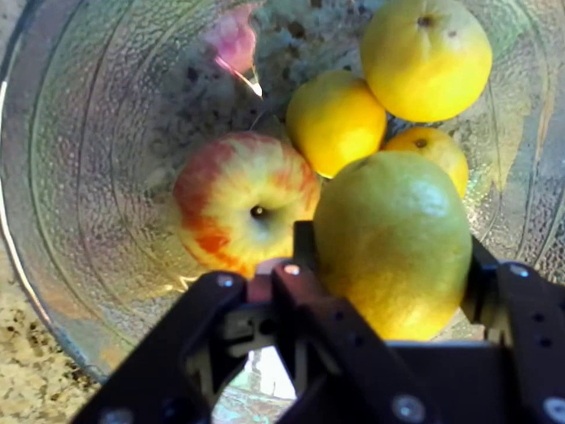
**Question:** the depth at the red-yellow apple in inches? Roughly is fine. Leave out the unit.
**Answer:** 9

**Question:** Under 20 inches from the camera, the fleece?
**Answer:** fleece not found

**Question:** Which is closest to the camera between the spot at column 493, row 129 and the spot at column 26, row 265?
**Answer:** spot at column 26, row 265

